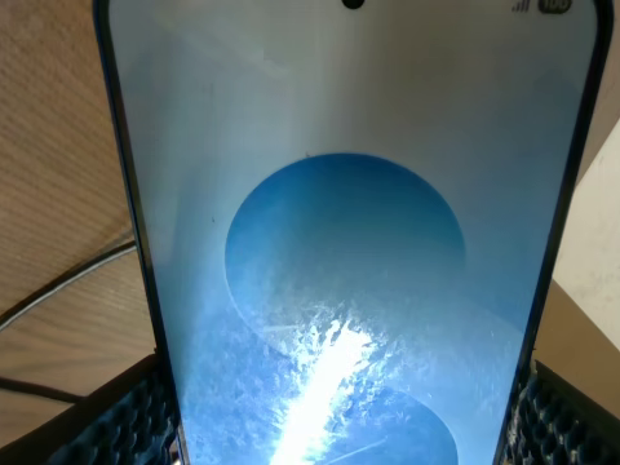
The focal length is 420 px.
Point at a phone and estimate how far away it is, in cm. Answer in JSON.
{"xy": [353, 131], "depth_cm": 6.9}
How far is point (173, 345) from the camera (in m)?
0.08
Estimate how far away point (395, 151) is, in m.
0.07
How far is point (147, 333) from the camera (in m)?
0.29
